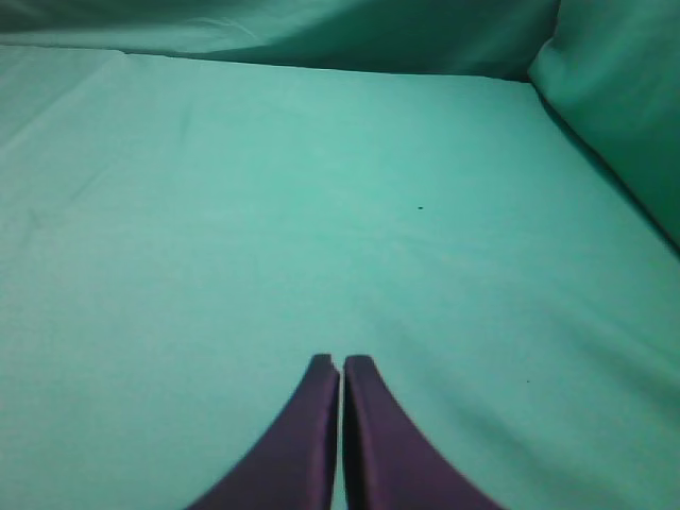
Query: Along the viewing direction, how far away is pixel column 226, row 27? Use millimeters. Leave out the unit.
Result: 653
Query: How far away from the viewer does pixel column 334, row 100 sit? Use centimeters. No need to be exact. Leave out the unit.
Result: 57
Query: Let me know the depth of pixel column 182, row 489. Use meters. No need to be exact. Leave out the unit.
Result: 0.23
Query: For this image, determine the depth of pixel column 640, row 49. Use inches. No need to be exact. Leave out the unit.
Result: 17
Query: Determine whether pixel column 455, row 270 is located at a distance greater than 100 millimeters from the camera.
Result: Yes
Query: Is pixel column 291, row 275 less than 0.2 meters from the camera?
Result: No
